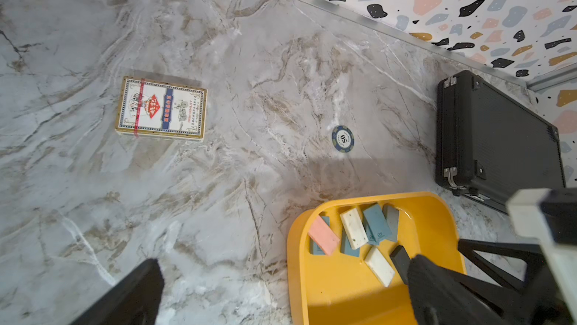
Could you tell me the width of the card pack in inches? Maybe 2 inches.
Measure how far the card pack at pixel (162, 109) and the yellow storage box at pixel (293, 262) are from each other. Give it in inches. It's about 8 inches.
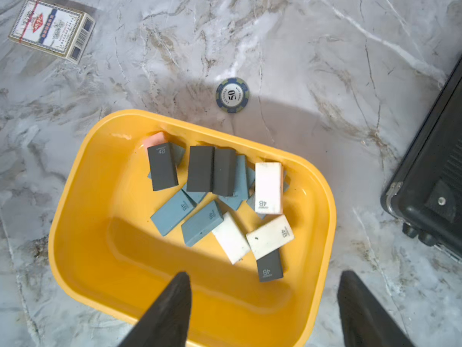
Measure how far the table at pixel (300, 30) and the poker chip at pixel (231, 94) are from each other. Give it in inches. It's about 4 inches.
